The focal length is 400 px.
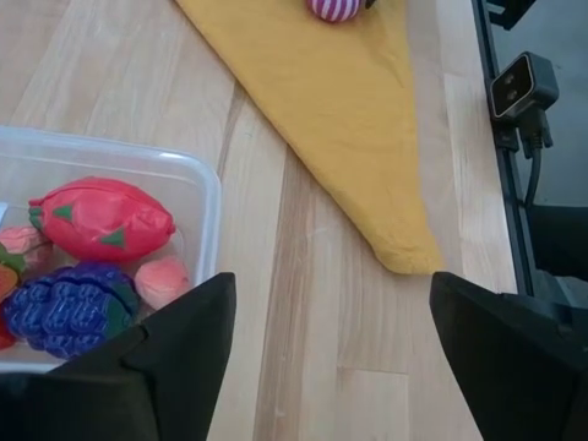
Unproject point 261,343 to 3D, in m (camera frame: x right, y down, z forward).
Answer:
(-0.019, 0.073, 0.236)

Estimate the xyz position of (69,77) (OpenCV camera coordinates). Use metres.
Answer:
(-0.163, -0.103, 0.288)

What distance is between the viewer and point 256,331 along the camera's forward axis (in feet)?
0.783

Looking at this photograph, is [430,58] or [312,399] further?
[430,58]

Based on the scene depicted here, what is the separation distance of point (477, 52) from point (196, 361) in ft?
1.420

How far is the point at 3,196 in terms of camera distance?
0.243 m

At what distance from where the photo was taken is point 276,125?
0.298 meters

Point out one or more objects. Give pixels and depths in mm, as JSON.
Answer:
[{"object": "tupperware", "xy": [66, 161], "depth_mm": 220}, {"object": "red pointed fruit", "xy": [103, 218], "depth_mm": 203}]

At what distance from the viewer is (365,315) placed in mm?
257

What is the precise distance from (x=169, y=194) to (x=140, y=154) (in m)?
0.030

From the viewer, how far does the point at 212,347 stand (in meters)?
0.085

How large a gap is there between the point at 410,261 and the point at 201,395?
0.205m

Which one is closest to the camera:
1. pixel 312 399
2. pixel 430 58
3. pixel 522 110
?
pixel 312 399

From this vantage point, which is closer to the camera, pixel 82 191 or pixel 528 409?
pixel 528 409

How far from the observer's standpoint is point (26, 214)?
0.241 meters

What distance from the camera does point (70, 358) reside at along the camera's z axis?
0.615ft

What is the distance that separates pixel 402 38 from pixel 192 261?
28.8 cm

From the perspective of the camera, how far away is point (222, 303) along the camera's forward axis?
0.298 ft
